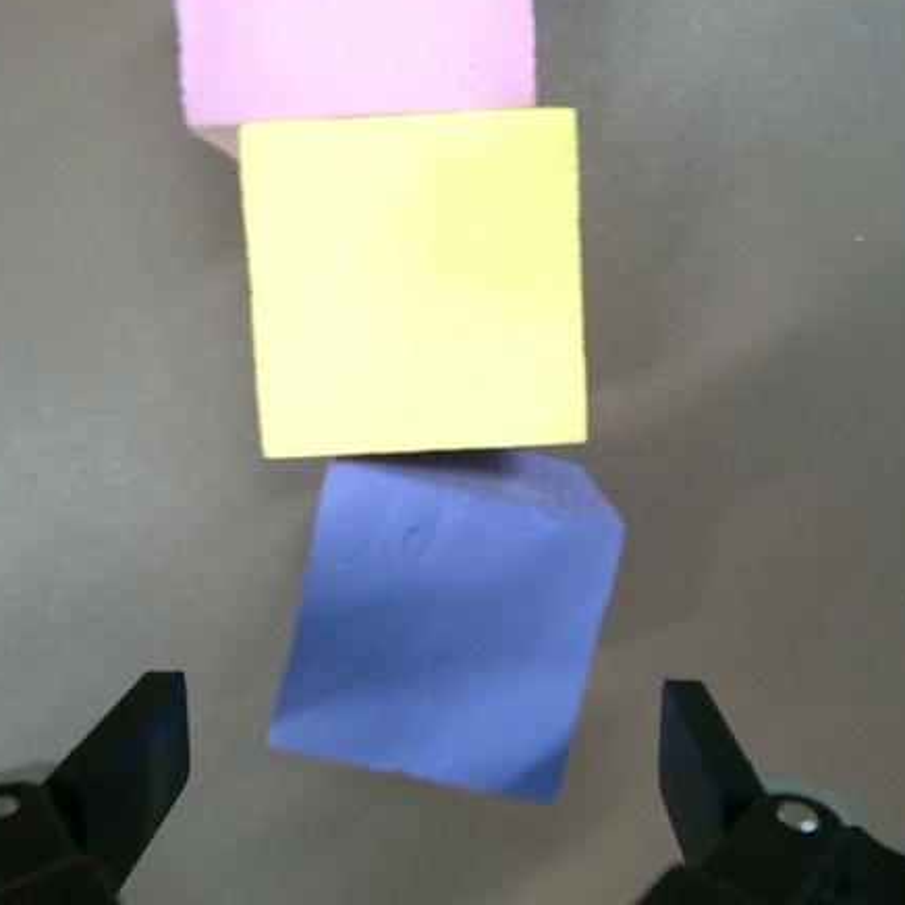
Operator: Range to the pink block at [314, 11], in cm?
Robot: 14.0
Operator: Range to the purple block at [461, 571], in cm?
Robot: 15.3
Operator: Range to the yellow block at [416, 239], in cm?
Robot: 14.1
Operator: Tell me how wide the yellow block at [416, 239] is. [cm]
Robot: 5.8
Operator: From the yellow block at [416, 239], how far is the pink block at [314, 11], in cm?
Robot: 4.4
